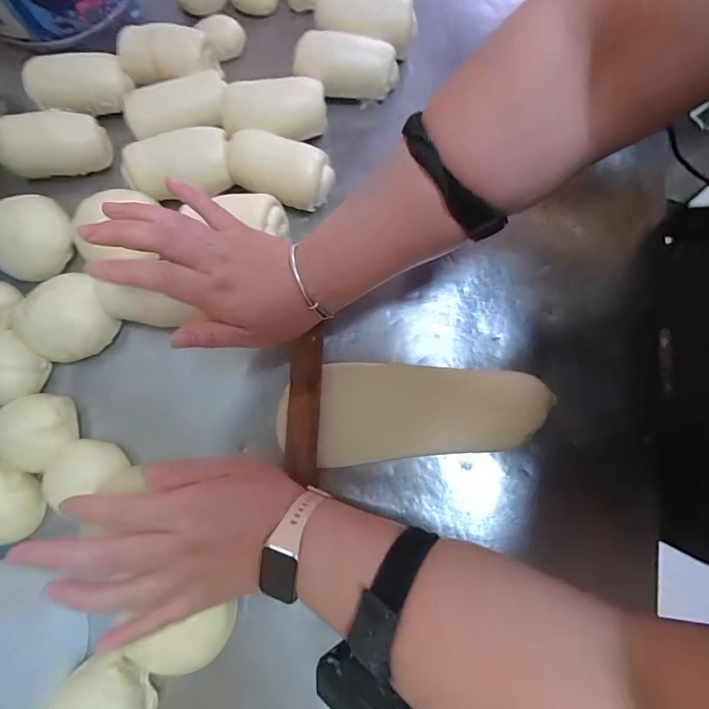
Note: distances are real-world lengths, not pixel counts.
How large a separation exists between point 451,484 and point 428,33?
461mm

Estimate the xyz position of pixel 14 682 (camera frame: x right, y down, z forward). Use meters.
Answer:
(-0.228, 0.221, 0.270)

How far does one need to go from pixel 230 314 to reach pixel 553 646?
0.819 feet

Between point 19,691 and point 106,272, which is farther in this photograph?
point 19,691

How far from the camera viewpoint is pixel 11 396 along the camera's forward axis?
1.098 feet

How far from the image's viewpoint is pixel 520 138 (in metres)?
0.220

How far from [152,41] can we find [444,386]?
1.419 feet

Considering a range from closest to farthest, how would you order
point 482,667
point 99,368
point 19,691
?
point 482,667, point 19,691, point 99,368

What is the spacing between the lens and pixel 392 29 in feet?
1.305

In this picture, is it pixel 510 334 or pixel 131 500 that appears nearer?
pixel 131 500

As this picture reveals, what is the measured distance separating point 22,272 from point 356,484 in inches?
13.93

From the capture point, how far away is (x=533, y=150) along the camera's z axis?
22.2 cm

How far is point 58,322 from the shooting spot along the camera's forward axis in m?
0.330

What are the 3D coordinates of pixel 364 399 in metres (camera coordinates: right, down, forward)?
(0.009, 0.038, 0.342)

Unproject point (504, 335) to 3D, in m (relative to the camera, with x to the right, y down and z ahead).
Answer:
(0.135, -0.017, 0.361)

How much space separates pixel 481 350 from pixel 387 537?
192 millimetres

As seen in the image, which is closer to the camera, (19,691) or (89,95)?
(19,691)

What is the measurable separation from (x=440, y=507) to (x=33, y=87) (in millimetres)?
541

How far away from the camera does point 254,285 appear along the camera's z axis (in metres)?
0.276

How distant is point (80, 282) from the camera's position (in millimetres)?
342

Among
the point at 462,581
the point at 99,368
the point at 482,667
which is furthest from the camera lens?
the point at 99,368

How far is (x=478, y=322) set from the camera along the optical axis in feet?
1.202

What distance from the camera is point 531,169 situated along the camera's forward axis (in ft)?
0.751
